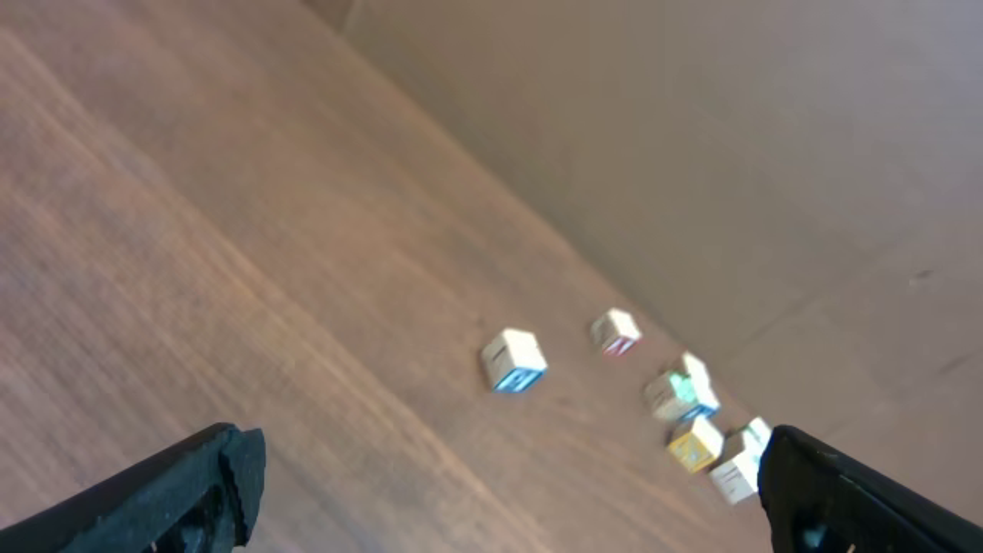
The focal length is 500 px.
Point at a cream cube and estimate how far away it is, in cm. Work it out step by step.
Position in the image: (513, 360)
Edge pixels: (500, 333), (525, 389)
Apparent span = √((525 - 500)² + (389 - 333)²) = 61 px
Actual span ≈ 4.4 cm
Distance = focal length · actual span / apparent span = 500 · 4.4 / 61 = 36.1 cm
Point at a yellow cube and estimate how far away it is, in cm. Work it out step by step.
Position in the image: (698, 438)
Edge pixels: (679, 461), (714, 426)
Apparent span = √((714 - 679)² + (461 - 426)²) = 49 px
Actual span ≈ 4.3 cm
Distance = focal length · actual span / apparent span = 500 · 4.3 / 49 = 43.9 cm
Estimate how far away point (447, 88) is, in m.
0.646
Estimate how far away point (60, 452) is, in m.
0.179
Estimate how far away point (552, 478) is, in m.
0.321
